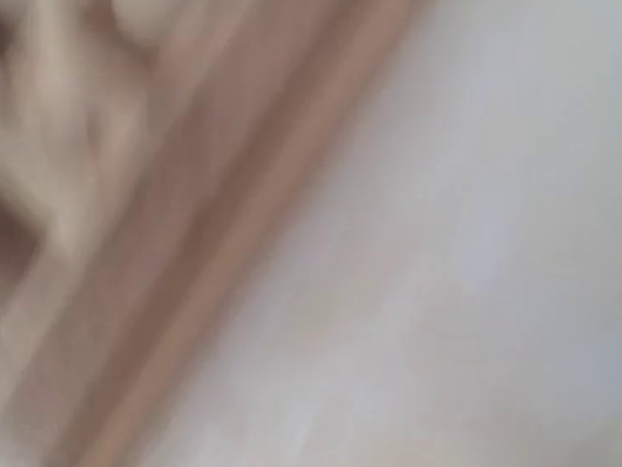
If I'm looking through this camera, how far away is the spot at pixel x=368, y=314? Answer in a sentence. The estimated depth of the spot at pixel x=368, y=314 from the camera is 154 mm.
How far back from the lens is the spot at pixel x=557, y=339? Answer in a sentence. The distance between the camera and the spot at pixel x=557, y=339 comes out to 142 mm.
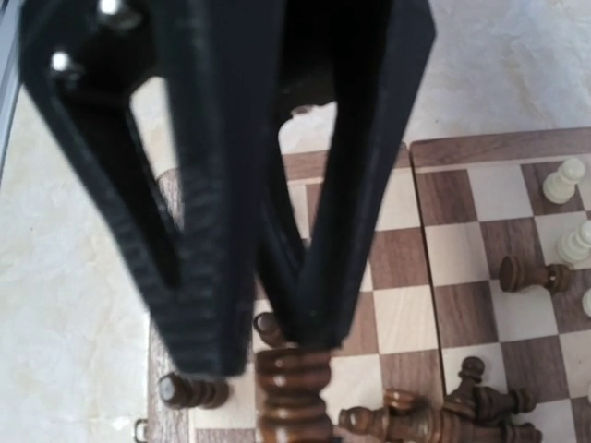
If I'm looking through this camera, how far away is the spot at pixel x=437, y=392? Answer in a sentence. The estimated depth of the spot at pixel x=437, y=392 from the camera is 203 mm.
How far back from the lens is the spot at pixel x=86, y=421? Answer in a sentence. The distance between the camera and the spot at pixel x=86, y=421 comes out to 245 mm.
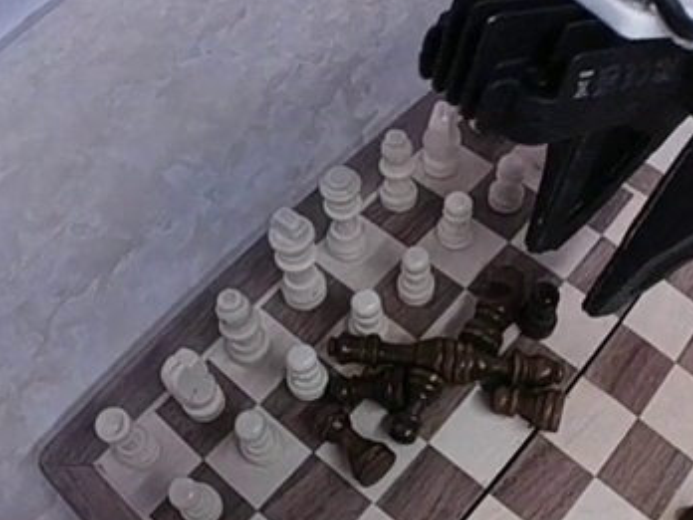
If I'm looking through this camera, how far away is the spot at pixel x=480, y=395? Answer in a sentence. The estimated depth of the spot at pixel x=480, y=395 from the camera is 264 mm.
How far back from the lens is the spot at pixel x=650, y=445? Answer in a sentence. The distance between the camera and the spot at pixel x=650, y=445 comes out to 247 mm.
